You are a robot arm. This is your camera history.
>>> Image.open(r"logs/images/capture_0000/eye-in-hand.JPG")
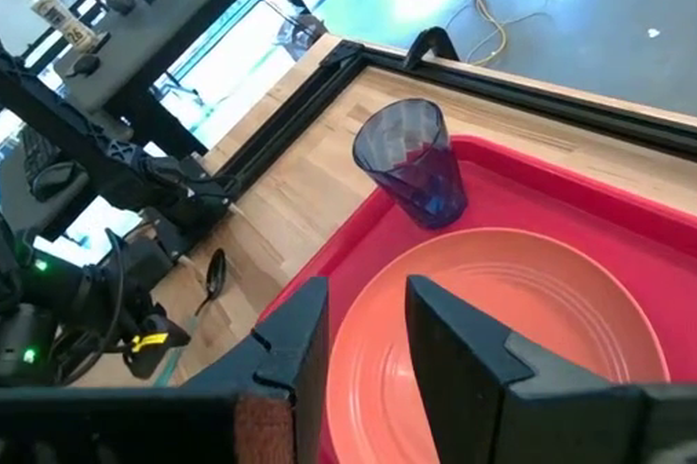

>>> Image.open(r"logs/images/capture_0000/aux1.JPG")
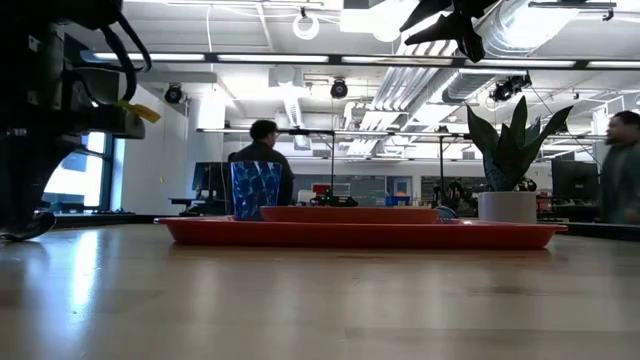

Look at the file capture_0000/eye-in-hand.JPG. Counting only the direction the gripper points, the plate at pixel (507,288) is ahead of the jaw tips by 25 cm.
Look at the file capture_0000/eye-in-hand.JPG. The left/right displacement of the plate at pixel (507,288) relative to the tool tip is 15 cm to the right.
